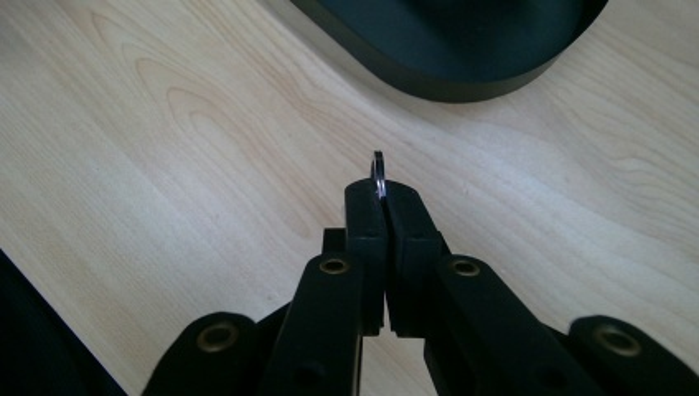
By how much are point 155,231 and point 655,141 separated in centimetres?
28.8

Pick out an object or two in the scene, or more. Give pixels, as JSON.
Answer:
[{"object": "small metal ring", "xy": [376, 175]}]

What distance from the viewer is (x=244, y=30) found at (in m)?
0.219

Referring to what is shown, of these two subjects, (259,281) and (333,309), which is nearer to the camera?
(333,309)

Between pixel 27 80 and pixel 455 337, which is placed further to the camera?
pixel 27 80

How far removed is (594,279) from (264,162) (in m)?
0.193

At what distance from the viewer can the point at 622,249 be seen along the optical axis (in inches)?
7.60

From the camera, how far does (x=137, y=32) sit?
0.223 meters

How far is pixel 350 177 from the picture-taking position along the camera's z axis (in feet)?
0.672

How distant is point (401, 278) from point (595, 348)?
3.6cm

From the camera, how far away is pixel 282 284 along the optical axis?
20.0 centimetres

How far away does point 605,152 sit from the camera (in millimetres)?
199

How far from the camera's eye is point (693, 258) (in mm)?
191

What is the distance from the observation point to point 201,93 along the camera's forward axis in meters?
0.216

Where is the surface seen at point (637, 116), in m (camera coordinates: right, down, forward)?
(0.163, -0.046, 0.201)

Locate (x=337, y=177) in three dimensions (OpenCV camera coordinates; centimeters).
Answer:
(-0.7, -1.2, 20.5)

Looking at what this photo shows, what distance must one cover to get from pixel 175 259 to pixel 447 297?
0.182 meters

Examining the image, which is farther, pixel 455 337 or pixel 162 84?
pixel 162 84
